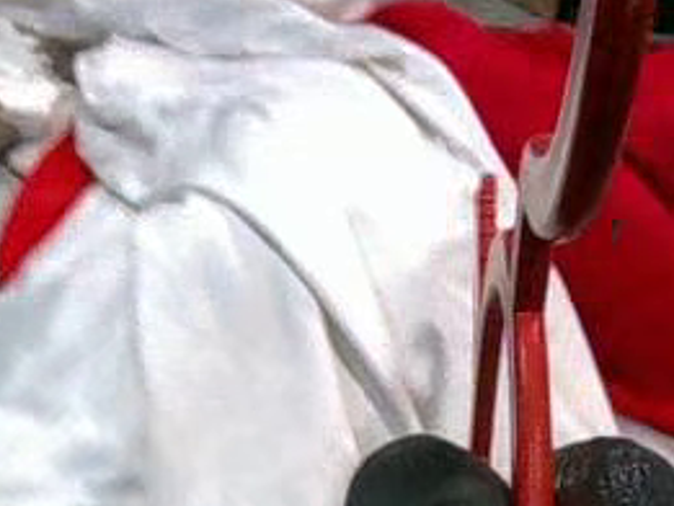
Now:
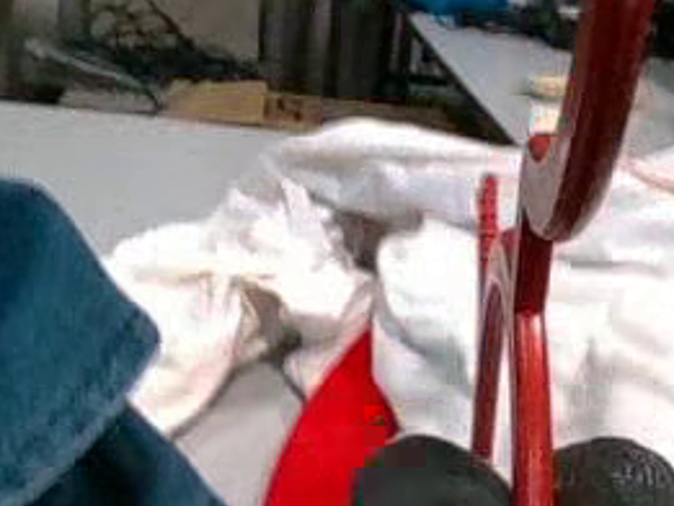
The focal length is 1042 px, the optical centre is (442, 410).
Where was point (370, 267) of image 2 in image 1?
[72, 79]
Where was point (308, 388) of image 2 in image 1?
[27, 170]
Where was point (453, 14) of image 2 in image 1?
out of view
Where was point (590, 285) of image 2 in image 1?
[228, 71]
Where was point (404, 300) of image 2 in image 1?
[96, 94]
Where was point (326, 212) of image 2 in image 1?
[32, 40]
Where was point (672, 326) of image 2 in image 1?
[280, 84]
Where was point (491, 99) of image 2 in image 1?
out of view
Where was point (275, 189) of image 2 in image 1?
out of view
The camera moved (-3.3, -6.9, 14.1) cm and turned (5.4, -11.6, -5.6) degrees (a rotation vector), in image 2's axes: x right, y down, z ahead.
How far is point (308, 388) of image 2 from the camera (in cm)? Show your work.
Same point in image 1: (27, 170)
Lens distortion: small
With the camera's turn undone = (27, 170) rotated by (-5.4, 11.6, 5.6) degrees = (279, 255)
Shift in y = 255 - 388 = -133 px
Pixels from centre = 255 - 410 = -155 px
Depth = (focal length · move down - pixels from centre · move ahead) / shift = (1042 · (-6.9) - (-155) · 14.1) / (-133) = (-7189.8 - (-2185.5)) / (-133) = -5004.3 / (-133) = 37.6 cm
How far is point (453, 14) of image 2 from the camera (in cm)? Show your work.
Same point in image 1: out of view, so can't triangulate
Depth ≈ 150.9 cm
